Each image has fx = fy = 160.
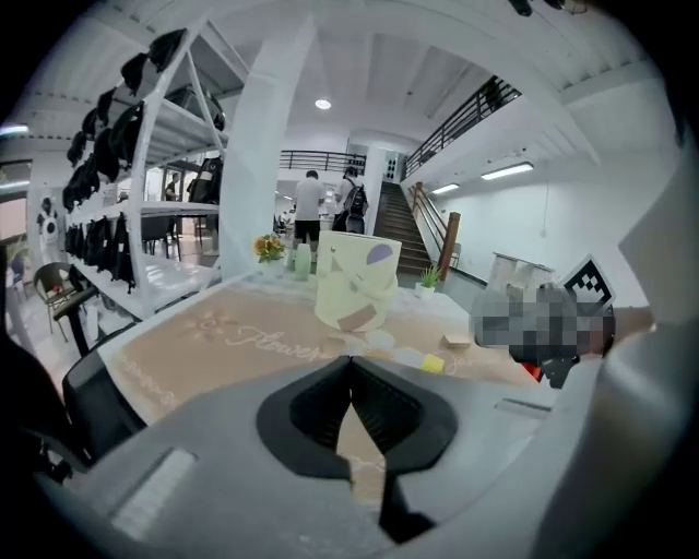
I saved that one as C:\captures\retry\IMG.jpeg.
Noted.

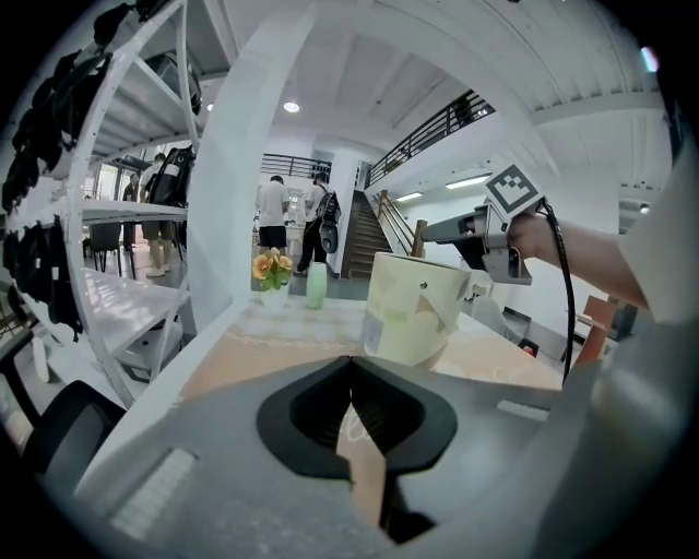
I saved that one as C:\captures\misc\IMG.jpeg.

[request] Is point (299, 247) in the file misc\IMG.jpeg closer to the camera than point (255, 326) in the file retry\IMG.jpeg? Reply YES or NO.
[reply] NO
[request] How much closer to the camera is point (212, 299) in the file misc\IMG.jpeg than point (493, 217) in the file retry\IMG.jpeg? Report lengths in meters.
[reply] 2.139 m
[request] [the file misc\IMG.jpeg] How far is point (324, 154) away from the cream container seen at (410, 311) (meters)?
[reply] 6.613 m
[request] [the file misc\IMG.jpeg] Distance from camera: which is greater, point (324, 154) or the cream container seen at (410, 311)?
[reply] Point (324, 154)
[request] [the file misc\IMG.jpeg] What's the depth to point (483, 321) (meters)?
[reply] 0.754 m
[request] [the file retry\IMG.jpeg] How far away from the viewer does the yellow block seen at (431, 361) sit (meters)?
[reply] 0.218 m
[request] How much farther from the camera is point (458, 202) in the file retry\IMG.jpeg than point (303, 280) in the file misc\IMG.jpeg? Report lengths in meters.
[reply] 1.346 m
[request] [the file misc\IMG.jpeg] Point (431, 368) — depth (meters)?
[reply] 0.264 m
